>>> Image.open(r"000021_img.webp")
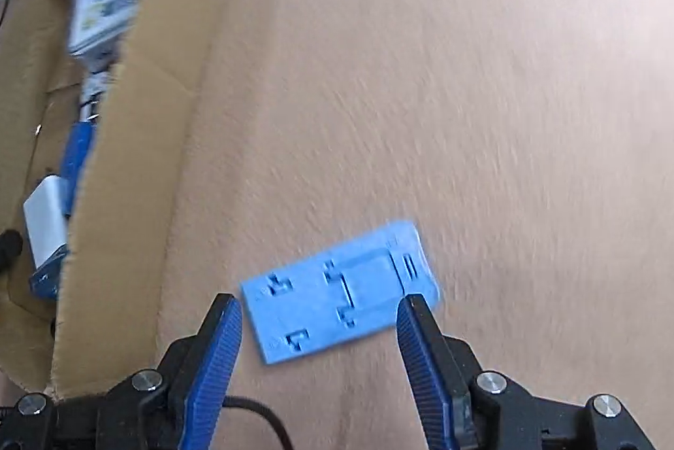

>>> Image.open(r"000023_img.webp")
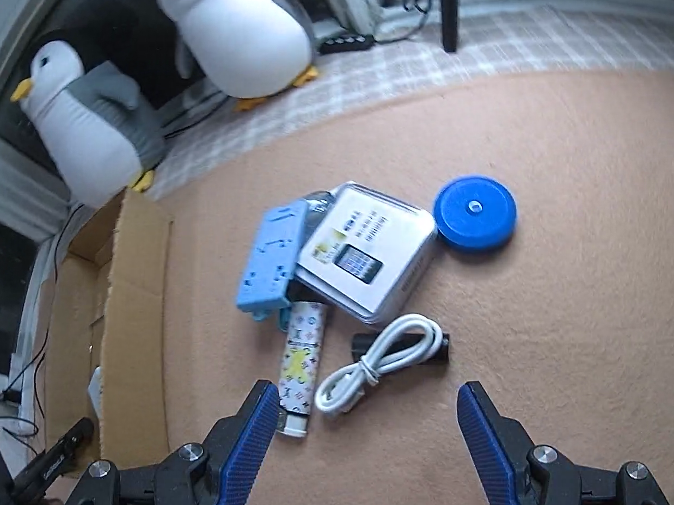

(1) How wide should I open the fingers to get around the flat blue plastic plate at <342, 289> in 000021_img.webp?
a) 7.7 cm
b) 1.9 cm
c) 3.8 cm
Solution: c
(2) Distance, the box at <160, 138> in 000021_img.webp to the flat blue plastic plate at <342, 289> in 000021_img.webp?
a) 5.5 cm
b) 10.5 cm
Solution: b
